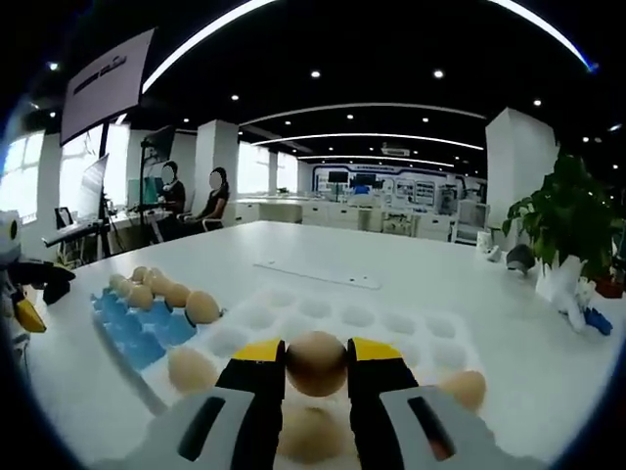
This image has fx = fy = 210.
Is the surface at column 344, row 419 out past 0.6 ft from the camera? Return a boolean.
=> false
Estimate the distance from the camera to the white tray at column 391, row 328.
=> 0.7 ft
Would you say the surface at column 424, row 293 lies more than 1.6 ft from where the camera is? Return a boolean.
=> false
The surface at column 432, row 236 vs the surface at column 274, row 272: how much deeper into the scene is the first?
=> 6.1 ft
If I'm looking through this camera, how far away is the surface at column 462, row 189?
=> 17.2 ft
